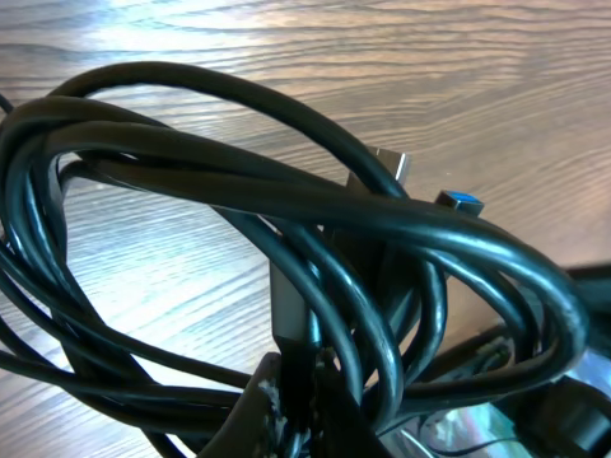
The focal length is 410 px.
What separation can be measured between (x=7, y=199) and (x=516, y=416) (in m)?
0.453

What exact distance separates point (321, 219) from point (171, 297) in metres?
0.246

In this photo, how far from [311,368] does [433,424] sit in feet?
1.400

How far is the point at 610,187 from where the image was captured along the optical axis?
1.737ft

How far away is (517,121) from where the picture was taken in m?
0.396

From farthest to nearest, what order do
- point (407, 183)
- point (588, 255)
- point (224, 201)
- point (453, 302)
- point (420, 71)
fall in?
point (588, 255) > point (453, 302) > point (407, 183) > point (420, 71) > point (224, 201)

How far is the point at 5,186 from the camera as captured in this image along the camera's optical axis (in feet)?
0.310

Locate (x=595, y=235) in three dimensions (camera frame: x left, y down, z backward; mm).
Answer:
(-394, 10, -558)

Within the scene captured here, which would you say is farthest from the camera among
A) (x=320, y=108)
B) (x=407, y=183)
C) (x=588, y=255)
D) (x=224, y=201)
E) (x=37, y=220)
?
(x=588, y=255)

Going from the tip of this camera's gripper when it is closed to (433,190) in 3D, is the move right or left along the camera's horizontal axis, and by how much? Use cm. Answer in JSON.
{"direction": "right", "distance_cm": 11.7}

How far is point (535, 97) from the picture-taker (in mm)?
394

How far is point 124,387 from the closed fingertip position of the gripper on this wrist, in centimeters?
5.4

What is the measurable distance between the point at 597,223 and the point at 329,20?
0.484 meters

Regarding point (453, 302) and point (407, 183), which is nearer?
point (407, 183)

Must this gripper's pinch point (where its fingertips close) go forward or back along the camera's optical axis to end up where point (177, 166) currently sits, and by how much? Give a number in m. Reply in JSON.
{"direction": "back", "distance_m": 0.019}

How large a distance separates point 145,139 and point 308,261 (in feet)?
0.124

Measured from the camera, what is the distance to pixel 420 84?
0.325m

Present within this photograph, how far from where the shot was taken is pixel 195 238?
284 mm

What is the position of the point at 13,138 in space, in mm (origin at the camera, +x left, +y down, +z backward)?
(64, -20, -89)

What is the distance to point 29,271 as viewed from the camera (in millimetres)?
103

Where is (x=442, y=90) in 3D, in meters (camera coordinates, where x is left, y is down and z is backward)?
(-0.112, -0.113, -0.337)

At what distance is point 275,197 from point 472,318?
18.82 inches

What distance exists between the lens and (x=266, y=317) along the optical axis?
1.116ft

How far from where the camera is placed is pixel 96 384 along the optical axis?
11.5 cm

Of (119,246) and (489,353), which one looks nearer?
(119,246)

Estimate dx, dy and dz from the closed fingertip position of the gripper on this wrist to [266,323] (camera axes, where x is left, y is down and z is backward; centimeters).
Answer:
(3.1, 4.5, -24.7)

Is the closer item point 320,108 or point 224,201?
point 224,201
